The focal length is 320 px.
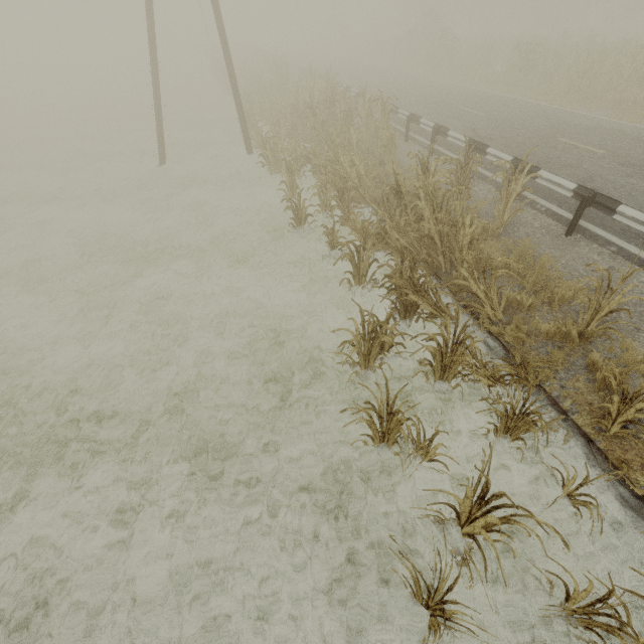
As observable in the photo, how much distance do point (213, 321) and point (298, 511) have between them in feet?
14.4

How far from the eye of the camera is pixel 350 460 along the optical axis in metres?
4.74

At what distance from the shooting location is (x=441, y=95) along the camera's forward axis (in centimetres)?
1748

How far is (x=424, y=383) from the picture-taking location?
5.59 meters

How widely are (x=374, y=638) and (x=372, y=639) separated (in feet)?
0.08

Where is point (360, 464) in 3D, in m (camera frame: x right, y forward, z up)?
(0.56, 4.68, -2.07)

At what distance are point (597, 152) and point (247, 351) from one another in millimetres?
11909

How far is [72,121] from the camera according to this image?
25672mm

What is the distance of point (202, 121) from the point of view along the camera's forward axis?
21.4 m

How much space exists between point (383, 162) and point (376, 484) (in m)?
10.3

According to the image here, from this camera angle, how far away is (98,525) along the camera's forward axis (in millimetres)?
4359

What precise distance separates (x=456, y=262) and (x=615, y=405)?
3523 mm

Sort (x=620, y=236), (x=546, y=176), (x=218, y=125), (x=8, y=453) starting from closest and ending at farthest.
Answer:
(x=8, y=453), (x=620, y=236), (x=546, y=176), (x=218, y=125)

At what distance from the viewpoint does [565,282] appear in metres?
5.78

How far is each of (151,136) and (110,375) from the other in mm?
19275

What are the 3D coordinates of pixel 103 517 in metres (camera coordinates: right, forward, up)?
(-3.01, 4.43, -2.69)

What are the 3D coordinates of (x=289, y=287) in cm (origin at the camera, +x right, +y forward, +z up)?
(-80, 788, 85)

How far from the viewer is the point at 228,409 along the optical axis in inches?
217

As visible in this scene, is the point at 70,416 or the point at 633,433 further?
the point at 70,416

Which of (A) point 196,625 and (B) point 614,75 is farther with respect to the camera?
(B) point 614,75

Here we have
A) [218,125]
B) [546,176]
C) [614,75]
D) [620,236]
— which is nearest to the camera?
[620,236]

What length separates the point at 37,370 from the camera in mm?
6500

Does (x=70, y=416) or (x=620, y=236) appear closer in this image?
(x=70, y=416)
